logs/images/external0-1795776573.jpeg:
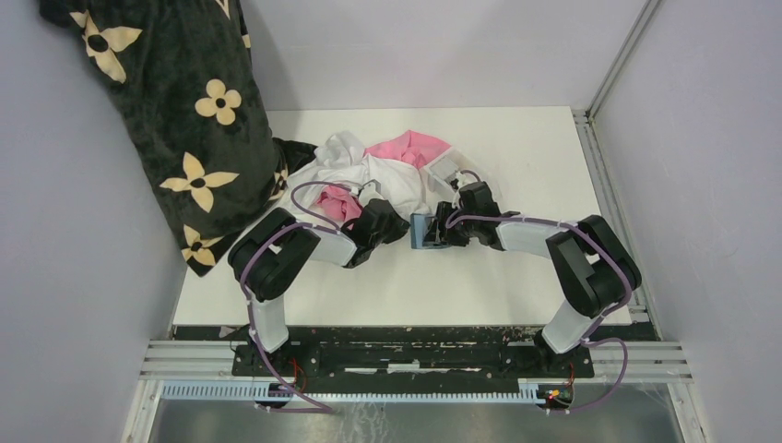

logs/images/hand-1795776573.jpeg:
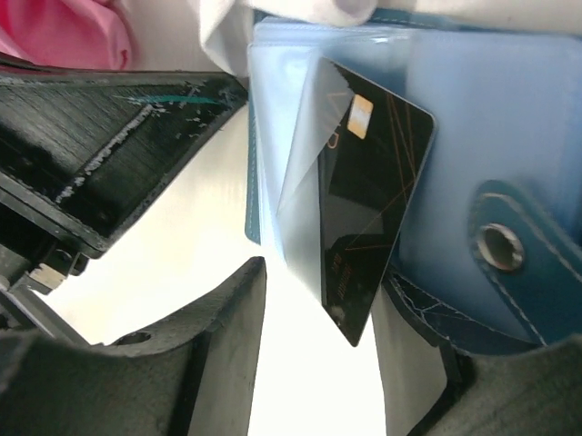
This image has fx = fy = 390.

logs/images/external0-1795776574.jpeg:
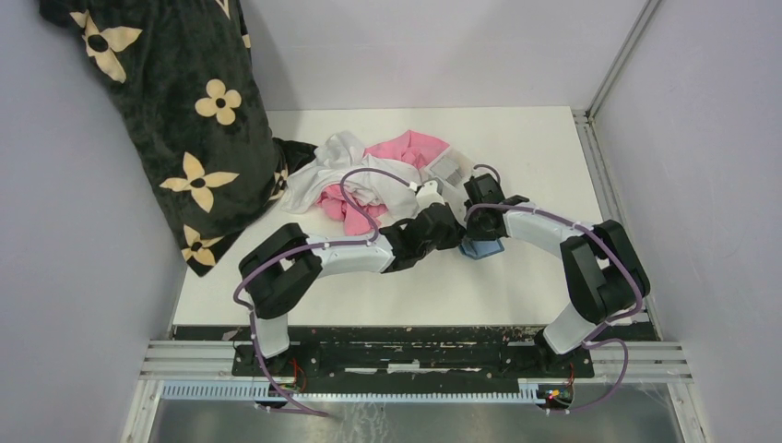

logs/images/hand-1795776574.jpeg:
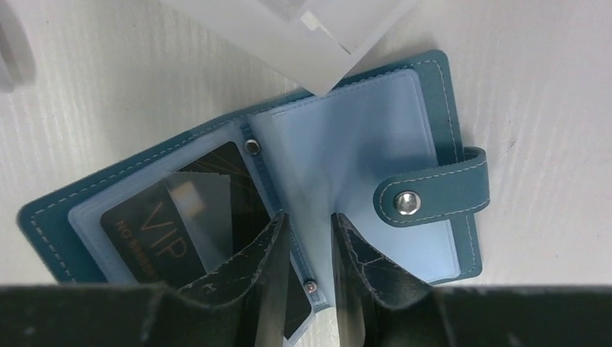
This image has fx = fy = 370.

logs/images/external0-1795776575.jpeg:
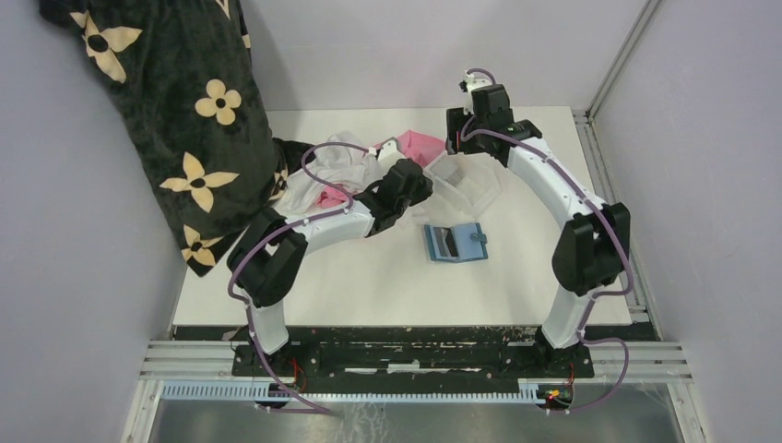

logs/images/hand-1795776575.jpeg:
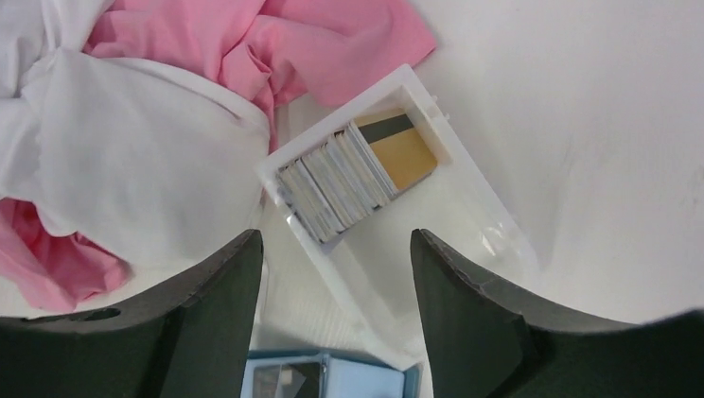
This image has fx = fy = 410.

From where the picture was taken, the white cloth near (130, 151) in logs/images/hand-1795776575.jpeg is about 11.1 inches away.
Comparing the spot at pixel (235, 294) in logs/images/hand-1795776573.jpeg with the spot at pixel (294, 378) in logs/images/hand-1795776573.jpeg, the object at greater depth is the spot at pixel (294, 378) in logs/images/hand-1795776573.jpeg.
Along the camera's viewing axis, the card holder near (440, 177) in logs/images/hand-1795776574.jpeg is 5.1 inches out.
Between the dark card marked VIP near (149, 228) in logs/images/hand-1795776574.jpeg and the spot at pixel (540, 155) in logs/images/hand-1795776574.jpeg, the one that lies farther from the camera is the spot at pixel (540, 155) in logs/images/hand-1795776574.jpeg.
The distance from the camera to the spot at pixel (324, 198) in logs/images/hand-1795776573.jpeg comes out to 5.0 inches.
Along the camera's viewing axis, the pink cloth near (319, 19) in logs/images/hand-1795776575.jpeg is 12.7 inches out.
